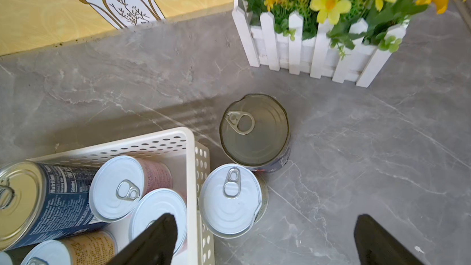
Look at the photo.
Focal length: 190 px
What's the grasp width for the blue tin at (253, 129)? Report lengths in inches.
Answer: 2.9 in
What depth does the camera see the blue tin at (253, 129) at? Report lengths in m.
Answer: 0.197 m
